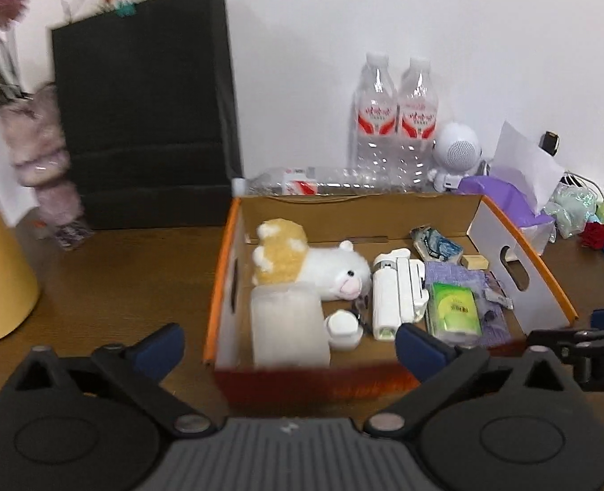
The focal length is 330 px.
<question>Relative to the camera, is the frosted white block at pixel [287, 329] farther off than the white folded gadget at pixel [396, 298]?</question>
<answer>no</answer>
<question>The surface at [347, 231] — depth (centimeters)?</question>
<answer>42.9 centimeters</answer>
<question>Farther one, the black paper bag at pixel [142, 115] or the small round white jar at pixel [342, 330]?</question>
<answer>the black paper bag</answer>
